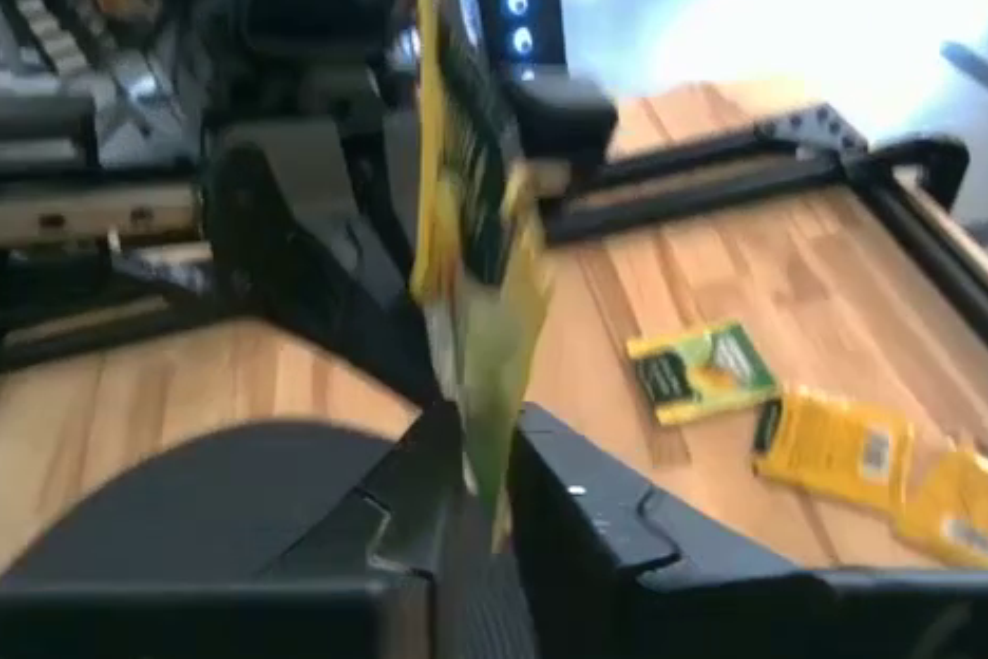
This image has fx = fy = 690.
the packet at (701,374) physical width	7.6 cm.
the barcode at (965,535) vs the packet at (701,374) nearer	The barcode.
